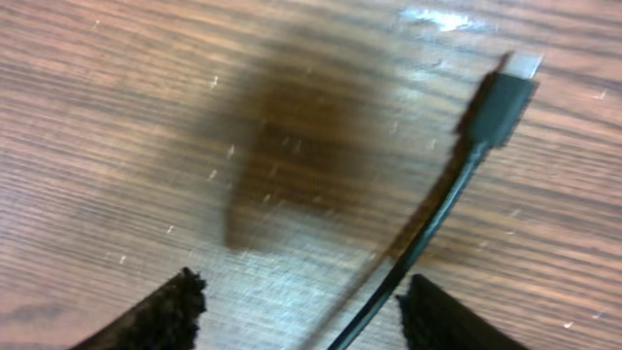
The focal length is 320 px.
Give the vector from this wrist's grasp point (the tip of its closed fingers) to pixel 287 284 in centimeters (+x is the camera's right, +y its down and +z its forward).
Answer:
(-0.8, 0.6, 2.0)

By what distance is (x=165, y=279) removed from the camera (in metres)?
0.120

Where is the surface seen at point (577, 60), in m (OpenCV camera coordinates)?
(0.078, -0.033, 0.091)

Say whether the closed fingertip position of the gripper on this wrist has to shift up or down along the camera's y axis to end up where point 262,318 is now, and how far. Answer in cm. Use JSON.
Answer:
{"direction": "down", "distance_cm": 2.0}

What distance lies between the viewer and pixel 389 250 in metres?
0.108

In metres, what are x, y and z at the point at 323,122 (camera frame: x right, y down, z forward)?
(0.005, -0.016, 0.101)

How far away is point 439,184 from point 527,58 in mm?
44

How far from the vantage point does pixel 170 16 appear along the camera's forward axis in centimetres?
9.9

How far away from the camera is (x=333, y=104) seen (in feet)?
0.327

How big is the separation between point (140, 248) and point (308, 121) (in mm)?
79

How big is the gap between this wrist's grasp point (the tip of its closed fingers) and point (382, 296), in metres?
0.030

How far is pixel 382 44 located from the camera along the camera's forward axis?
0.310 feet

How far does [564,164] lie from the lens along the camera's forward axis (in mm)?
97

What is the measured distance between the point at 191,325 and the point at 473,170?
94 millimetres

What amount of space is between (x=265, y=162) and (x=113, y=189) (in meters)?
0.058

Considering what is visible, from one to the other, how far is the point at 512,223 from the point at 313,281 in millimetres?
70

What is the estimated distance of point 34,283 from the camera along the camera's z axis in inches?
4.98

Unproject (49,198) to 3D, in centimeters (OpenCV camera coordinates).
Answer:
(-9.7, 1.0, 11.7)

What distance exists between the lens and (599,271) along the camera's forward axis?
103 millimetres

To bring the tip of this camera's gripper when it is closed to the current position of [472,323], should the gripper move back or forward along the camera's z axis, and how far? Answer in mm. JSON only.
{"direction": "back", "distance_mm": 30}

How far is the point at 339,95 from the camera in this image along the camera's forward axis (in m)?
0.099

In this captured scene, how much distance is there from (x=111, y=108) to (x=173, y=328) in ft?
0.251
